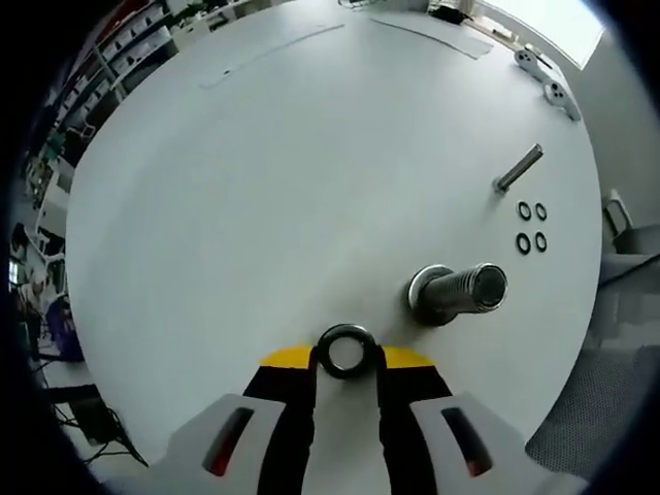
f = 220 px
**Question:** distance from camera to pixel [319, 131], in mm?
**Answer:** 166 millimeters.

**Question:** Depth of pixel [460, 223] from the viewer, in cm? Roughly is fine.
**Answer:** 14 centimeters.

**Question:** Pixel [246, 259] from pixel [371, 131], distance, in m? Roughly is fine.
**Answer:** 0.14 meters.

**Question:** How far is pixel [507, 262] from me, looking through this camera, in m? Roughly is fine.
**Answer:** 0.13 meters.

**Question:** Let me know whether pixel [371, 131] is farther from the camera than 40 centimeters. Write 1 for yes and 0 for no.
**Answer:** 0

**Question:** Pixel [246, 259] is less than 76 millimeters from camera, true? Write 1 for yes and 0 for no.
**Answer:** 0

